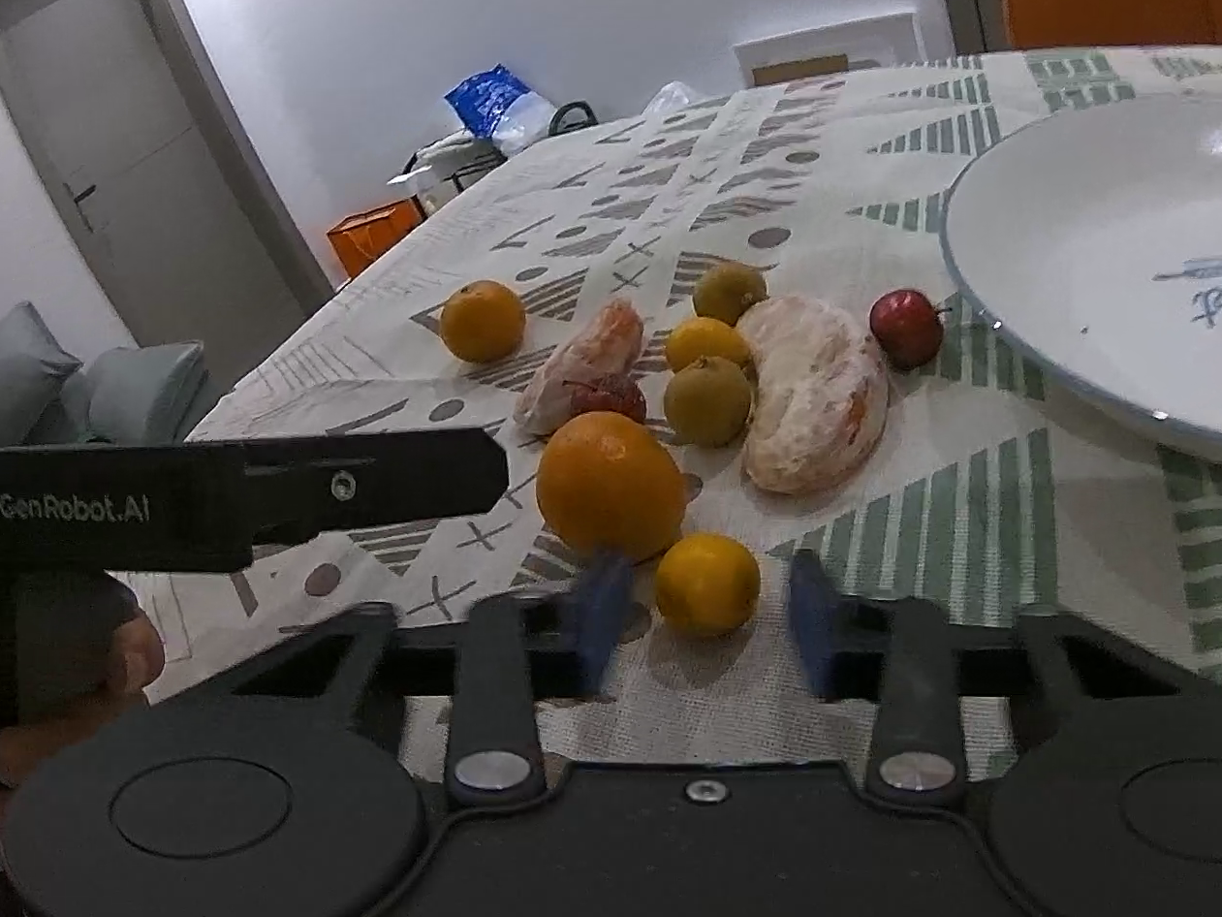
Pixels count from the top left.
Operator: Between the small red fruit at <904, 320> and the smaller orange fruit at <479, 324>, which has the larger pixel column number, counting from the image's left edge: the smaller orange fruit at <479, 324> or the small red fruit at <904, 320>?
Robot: the small red fruit
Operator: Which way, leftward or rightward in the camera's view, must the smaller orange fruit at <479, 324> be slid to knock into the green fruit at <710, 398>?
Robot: rightward
